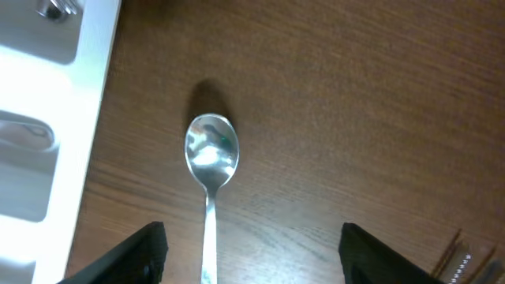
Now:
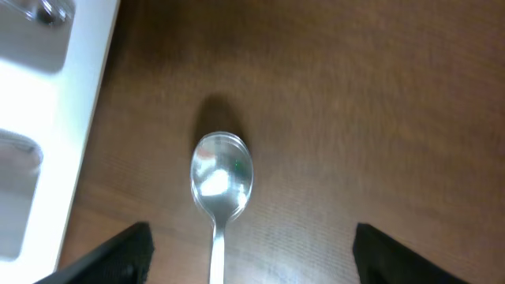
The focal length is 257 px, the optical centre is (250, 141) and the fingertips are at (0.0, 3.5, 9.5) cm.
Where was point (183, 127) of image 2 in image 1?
[177, 109]
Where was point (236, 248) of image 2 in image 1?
[225, 214]
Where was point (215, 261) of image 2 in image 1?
[207, 225]
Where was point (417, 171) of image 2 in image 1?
[380, 145]
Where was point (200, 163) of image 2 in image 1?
[193, 139]
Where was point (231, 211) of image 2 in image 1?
[220, 181]
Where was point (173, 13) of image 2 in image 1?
[166, 8]
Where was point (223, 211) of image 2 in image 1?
[213, 182]
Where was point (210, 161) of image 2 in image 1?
[201, 137]
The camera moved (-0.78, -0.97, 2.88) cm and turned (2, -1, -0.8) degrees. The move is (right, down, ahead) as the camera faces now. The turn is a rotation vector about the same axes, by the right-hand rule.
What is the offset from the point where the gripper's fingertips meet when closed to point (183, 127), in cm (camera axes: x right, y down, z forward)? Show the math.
In image 1: (177, 109)
Lens distortion: small
With the camera's turn undone = (177, 109) rotated by (-2, 1, 0.8) degrees = (182, 117)
Parallax in y = 117 − 127 = -10 px
Pixels from centre = 117 − 141 = -24 px
Depth = (focal length × move down − pixels from centre × move ahead) / parallax = (257 × (-0.97) − (-24) × 2.88) / (-10) = (-249.29 − (-69.12)) / (-10) = -180.17 / (-10) = 18.0 cm
Right of the camera = (x − centre x) × depth / focal length = (183 − 250) × 18.0 / 257 = -4.7 cm
Down from the camera = (y − centre y) × depth / focal length = (127 − 141) × 18.0 / 257 = -1.0 cm
From the fingertips = (right, down, depth) − fingertips = (-4.7, -1.0, 18.0) − (0.0, 3.5, 9.5) = (-4.7, -4.5, 8.5) cm
Is that point where the fingertips would close? no
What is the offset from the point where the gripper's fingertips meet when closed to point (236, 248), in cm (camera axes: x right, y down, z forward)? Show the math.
In image 1: (225, 214)
Lens distortion: small
With the camera's turn undone = (225, 214) rotated by (-2, 1, 0.8) degrees = (228, 223)
Parallax in y = 223 − 248 = -25 px
Pixels from centre = 223 − 141 = 82 px
Depth = (focal length × move down − pixels from centre × move ahead) / parallax = (257 × (-0.97) − 82 × 2.88) / (-25) = (-249.29 − 236.16) / (-25) = -485.45 / (-25) = 19.4 cm
Right of the camera = (x − centre x) × depth / focal length = (236 − 250) × 19.4 / 257 = -1.1 cm
Down from the camera = (y − centre y) × depth / focal length = (248 − 141) × 19.4 / 257 = 8.1 cm
From the fingertips = (right, down, depth) − fingertips = (-1.1, 8.1, 19.4) − (0.0, 3.5, 9.5) = (-1.1, 4.6, 9.9) cm
Is that point where the fingertips would close? no
